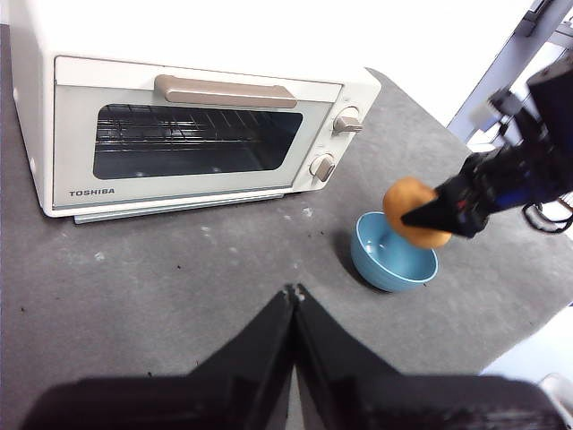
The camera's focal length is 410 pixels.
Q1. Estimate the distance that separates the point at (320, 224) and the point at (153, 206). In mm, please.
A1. roughly 240 mm

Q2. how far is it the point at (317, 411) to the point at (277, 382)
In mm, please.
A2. roughly 12 mm

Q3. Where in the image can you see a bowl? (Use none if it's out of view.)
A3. (393, 262)

